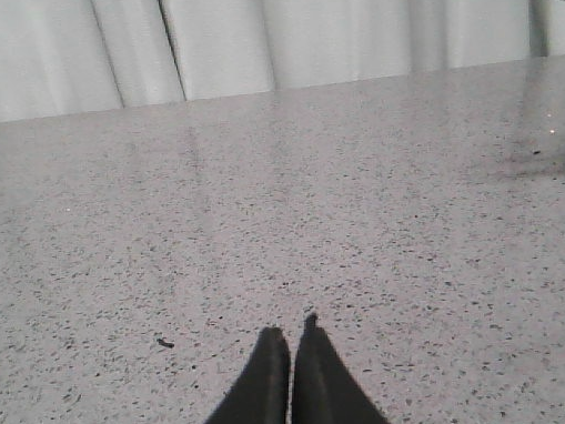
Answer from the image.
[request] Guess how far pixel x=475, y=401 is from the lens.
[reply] ~20 cm
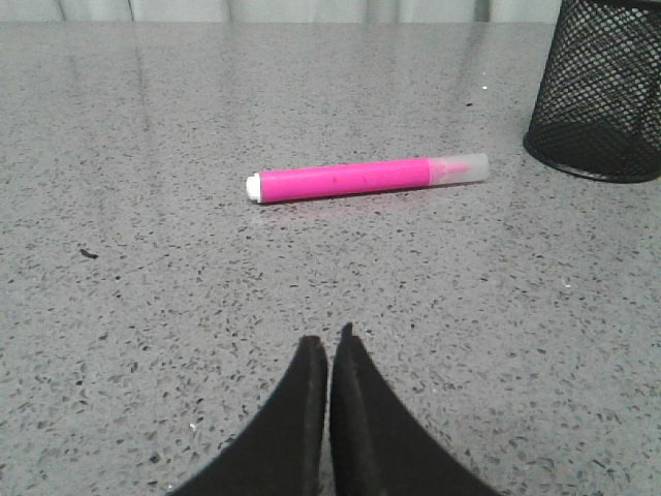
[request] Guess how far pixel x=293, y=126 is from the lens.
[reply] ~34 cm
